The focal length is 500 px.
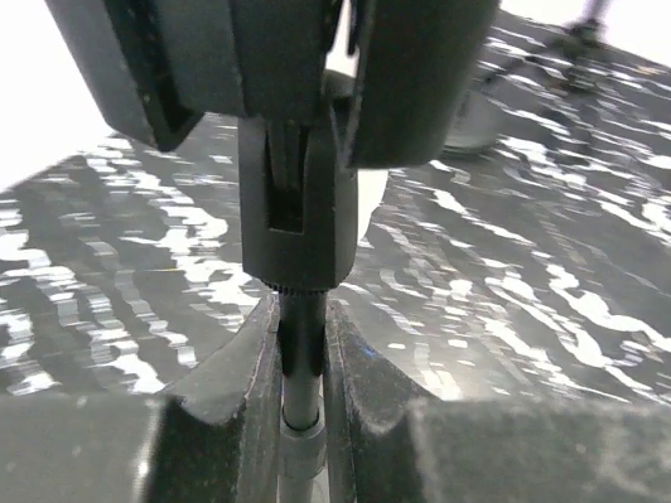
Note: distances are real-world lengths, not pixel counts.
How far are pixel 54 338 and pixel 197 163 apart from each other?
0.754 feet

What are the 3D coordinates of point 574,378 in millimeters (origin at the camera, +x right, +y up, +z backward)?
(181, -97, -383)

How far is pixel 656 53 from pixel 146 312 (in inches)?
27.42

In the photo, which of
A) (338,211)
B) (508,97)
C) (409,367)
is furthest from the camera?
(508,97)

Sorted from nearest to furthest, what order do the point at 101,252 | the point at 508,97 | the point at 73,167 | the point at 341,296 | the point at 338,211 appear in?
1. the point at 338,211
2. the point at 341,296
3. the point at 101,252
4. the point at 73,167
5. the point at 508,97

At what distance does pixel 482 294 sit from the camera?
1.406 ft

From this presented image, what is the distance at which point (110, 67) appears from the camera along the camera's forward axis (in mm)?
59

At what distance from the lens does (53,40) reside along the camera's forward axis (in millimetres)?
473

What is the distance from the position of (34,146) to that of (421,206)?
0.417 m

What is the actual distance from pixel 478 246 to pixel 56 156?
462mm

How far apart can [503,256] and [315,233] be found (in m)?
0.393

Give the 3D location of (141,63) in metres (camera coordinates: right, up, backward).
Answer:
(-0.024, 0.023, -0.059)

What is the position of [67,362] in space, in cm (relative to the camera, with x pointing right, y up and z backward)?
(-21.6, -9.0, -38.6)

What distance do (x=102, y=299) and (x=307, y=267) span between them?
38.2 centimetres

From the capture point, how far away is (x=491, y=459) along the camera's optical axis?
0.032 meters

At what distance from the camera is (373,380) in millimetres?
84

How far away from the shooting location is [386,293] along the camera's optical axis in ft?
1.407

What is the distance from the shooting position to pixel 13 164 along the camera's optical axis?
0.508 m

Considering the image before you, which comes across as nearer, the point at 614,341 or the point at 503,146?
the point at 614,341

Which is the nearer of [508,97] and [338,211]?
[338,211]

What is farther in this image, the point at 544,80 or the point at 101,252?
the point at 544,80

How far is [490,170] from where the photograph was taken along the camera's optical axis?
1.714 feet

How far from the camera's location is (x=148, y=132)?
0.066 metres
